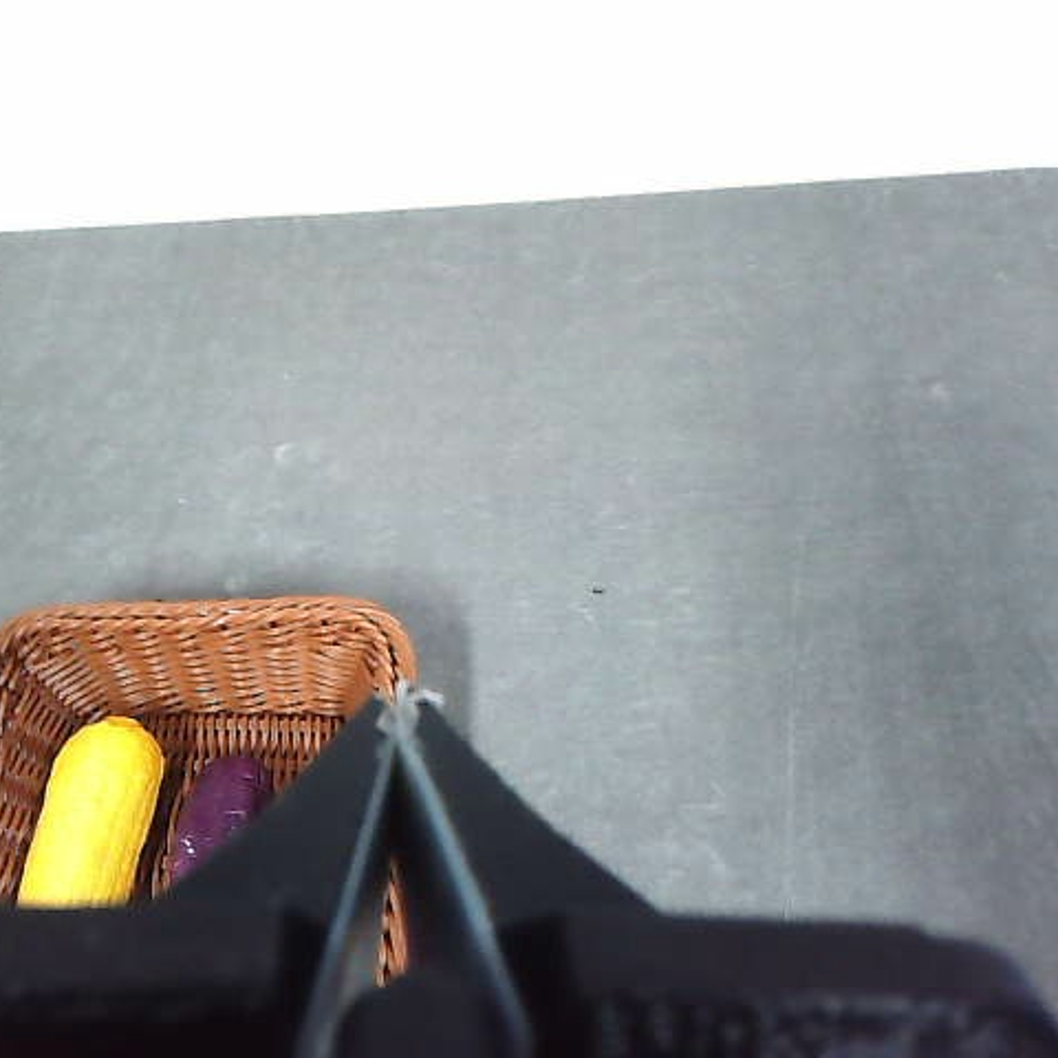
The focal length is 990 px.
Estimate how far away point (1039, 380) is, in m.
0.532
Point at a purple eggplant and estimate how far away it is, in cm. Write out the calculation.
Location: (219, 810)
Edges: (175, 847), (260, 761)
Size in the image = √((260 - 175)² + (847 - 761)²) = 121 px
Actual size ≈ 4.6 cm
Depth = focal length × actual size / size in the image = 990 × 4.6 / 121 = 37.6 cm
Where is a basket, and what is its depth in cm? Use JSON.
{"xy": [190, 640], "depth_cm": 43.2}
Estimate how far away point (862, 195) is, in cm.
61.5
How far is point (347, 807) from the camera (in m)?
0.095
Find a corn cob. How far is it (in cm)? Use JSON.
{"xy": [93, 810], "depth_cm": 39.9}
